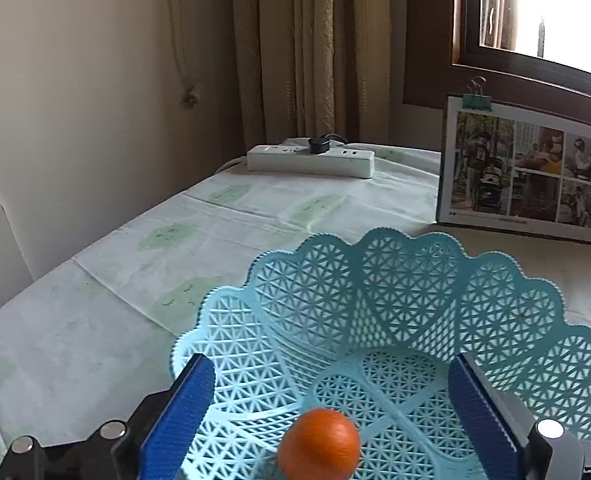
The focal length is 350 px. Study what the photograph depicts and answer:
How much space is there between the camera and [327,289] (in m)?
0.226

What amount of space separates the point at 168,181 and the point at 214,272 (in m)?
0.541

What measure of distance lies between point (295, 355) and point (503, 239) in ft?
0.867

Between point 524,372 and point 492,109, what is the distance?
0.278m

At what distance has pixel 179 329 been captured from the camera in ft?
0.787

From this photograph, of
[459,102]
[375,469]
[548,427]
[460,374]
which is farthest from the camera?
[459,102]

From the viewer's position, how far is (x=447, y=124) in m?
0.332

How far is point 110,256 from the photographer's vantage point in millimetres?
333

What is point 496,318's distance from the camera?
0.630 ft

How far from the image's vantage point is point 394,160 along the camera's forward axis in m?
0.527

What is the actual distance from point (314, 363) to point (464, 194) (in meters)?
0.252

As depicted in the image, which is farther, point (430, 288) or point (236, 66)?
point (236, 66)

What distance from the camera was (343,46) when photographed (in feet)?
2.261

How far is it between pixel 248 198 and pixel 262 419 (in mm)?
310

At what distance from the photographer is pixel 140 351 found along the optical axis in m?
0.221

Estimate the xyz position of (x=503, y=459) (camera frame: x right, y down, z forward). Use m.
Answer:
(0.049, 0.052, 0.060)

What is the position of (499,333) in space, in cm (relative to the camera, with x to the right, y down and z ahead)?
(12.7, 5.7, 18.7)

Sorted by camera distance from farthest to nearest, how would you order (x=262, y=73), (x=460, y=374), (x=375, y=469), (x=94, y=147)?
1. (x=262, y=73)
2. (x=94, y=147)
3. (x=375, y=469)
4. (x=460, y=374)

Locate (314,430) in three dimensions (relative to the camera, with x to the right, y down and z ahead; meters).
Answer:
(0.007, 0.080, 0.133)

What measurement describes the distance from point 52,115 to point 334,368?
2.081 feet

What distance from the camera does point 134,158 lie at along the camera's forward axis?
676 millimetres

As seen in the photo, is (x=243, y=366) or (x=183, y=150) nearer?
(x=243, y=366)

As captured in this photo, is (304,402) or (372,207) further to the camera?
(372,207)
